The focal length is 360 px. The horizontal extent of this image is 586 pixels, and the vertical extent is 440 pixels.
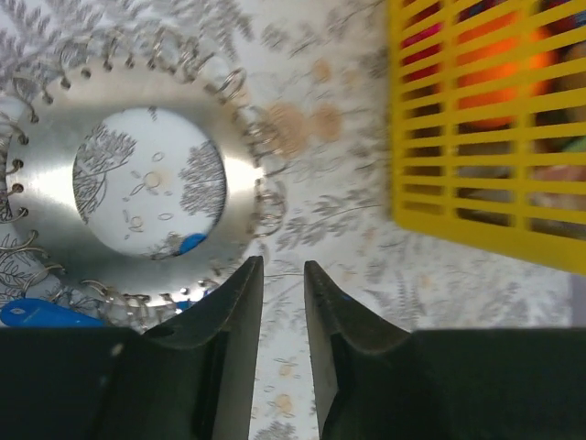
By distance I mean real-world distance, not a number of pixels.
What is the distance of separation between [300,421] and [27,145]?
0.861 feet

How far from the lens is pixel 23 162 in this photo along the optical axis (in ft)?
0.564

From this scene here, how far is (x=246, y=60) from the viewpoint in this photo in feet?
0.765

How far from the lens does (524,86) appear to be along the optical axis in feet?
0.665

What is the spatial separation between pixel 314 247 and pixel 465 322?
246 mm

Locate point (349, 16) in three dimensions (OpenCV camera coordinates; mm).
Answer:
(50, -162, 278)

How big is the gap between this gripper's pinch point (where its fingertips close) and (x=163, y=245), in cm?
9.6

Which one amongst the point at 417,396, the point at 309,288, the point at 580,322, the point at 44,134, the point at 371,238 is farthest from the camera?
the point at 580,322

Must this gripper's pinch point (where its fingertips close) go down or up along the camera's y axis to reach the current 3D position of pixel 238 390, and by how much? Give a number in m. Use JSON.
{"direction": "down", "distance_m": 0.025}

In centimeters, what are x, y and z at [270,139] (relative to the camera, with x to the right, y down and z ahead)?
(-1.1, -5.7, 24.7)

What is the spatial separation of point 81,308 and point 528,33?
0.289 m

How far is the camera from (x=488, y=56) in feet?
0.725

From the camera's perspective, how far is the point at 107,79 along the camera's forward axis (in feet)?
0.622

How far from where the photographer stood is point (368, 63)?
0.293 metres

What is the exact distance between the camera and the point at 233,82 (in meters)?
0.229

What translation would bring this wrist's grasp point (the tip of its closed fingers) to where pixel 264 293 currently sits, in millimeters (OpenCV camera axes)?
(-14, 32, 106)

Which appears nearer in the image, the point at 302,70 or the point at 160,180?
the point at 160,180

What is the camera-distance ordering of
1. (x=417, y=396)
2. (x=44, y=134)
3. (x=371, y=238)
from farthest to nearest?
(x=371, y=238)
(x=44, y=134)
(x=417, y=396)

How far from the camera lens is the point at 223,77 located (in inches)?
8.87

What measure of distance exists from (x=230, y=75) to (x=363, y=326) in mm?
196

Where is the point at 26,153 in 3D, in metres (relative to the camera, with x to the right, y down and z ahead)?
(-0.126, -0.034, 0.172)

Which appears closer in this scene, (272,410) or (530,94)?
(530,94)

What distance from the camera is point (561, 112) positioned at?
0.194 meters

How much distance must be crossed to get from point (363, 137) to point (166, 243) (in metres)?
0.180

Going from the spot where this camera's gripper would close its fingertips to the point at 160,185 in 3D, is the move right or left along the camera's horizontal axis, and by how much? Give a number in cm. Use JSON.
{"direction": "left", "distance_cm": 7.2}

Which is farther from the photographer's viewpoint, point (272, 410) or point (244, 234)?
point (272, 410)

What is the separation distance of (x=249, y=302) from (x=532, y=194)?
18.6 centimetres
